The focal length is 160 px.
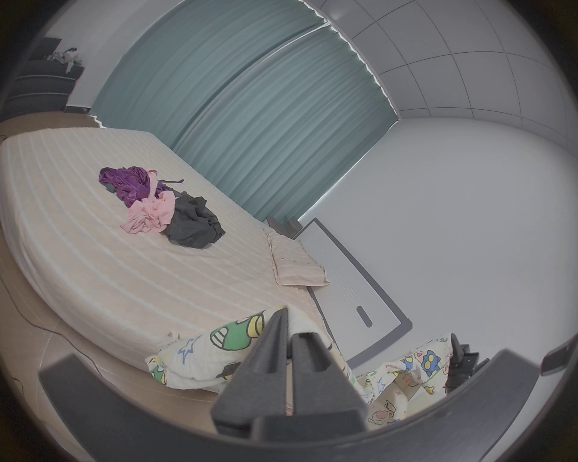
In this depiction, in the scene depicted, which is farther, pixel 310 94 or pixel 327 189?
pixel 327 189

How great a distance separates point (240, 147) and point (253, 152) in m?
0.157

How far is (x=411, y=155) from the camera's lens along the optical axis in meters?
1.269

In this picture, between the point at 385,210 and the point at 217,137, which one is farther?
the point at 217,137

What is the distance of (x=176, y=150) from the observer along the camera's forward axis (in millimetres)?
1377

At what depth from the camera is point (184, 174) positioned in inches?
42.44

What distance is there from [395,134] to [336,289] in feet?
7.032

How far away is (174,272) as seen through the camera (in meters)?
0.455

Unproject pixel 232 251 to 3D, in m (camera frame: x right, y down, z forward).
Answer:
(-0.317, 0.114, 0.846)

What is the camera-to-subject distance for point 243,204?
74.18 inches

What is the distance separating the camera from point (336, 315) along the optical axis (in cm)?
93.1

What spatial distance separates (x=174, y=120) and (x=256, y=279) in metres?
1.867

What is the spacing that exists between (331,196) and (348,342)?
158.6 centimetres

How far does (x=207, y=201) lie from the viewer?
3.532ft

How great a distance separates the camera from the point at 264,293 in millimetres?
765

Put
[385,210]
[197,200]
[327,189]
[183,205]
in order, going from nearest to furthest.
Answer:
[183,205], [197,200], [385,210], [327,189]

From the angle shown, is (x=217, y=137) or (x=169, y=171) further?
(x=217, y=137)

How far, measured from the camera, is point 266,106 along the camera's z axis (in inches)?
55.95

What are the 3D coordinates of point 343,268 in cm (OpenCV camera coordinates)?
(42.3, 28.5, 113.4)

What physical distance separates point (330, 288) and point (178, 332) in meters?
1.007

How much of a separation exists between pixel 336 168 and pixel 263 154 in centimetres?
97.6

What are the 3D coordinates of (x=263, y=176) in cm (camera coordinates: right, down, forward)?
(-30.2, -65.0, 178.9)

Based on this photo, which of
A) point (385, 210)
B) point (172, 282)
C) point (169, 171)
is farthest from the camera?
point (385, 210)
